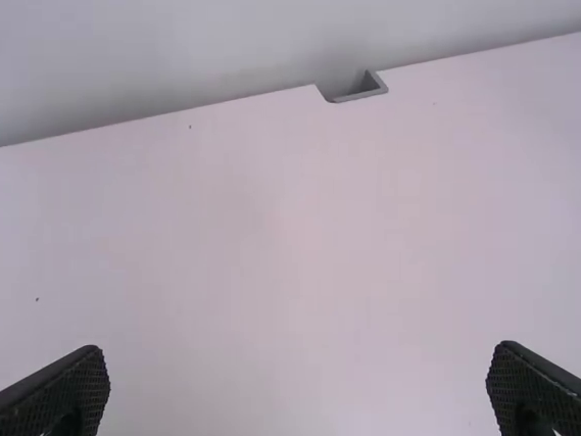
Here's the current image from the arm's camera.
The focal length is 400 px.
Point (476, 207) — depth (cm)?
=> That's 31.3 centimetres.
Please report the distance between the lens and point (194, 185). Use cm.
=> 29.7 centimetres, roughly.
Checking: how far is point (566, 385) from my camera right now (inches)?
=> Somewhere near 2.7 inches.
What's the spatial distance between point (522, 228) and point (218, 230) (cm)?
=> Around 23.3 centimetres.
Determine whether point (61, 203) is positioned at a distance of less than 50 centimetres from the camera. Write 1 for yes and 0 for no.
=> 1
